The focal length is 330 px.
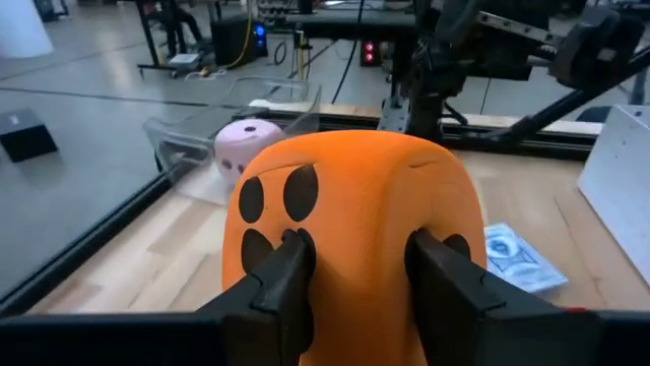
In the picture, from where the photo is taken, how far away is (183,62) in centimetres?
412.9

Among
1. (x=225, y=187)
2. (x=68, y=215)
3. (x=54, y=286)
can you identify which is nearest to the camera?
(x=54, y=286)

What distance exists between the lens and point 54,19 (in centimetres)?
541.9

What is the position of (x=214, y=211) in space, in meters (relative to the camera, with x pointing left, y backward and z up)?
(0.151, -0.439, -0.034)

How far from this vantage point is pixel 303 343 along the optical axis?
0.088 meters

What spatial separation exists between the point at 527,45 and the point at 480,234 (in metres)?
0.278

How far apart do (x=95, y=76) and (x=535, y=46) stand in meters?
5.009

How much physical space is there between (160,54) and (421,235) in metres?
5.216

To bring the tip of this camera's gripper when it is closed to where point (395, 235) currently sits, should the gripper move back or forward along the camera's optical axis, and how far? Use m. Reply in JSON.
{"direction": "back", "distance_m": 0.022}

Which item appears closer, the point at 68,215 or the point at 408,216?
the point at 408,216

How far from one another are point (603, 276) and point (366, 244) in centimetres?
38.3

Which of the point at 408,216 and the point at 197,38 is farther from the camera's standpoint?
the point at 197,38

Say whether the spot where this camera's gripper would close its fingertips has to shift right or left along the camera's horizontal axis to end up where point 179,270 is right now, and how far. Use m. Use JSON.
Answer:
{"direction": "left", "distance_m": 0.171}

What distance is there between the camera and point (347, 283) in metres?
0.085

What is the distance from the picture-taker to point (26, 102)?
3.376m

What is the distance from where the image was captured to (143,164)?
2293 mm

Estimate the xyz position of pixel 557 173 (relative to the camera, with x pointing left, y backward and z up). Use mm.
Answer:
(-356, -506, 21)

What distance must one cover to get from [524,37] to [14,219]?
2.469m

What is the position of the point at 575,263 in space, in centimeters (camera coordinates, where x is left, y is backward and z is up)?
(-26.8, -35.3, -8.4)

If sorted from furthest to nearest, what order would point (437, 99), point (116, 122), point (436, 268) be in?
point (116, 122), point (437, 99), point (436, 268)

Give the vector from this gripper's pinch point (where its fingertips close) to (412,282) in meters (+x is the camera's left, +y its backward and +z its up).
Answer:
(-0.014, 0.018, -0.007)

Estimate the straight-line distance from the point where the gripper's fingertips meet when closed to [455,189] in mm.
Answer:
38

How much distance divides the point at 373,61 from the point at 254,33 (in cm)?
172.5

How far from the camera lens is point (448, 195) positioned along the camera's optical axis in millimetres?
108

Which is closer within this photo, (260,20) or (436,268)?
(436,268)

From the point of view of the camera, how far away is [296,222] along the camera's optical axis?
100 millimetres

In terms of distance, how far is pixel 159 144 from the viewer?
43.9 centimetres
